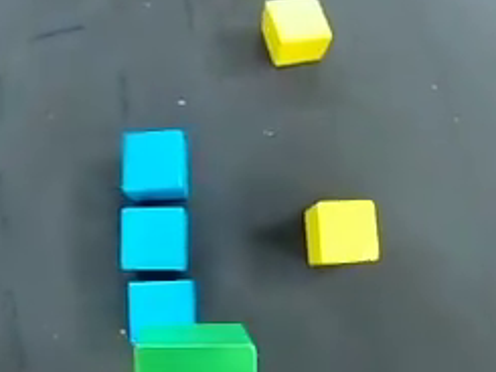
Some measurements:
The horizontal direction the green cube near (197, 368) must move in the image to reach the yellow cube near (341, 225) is right.
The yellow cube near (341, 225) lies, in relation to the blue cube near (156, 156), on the right side of it in the image.
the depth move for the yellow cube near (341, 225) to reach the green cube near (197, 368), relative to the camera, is closer
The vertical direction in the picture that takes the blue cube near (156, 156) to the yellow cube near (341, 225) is down.
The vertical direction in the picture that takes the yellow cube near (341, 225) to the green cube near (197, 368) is down.
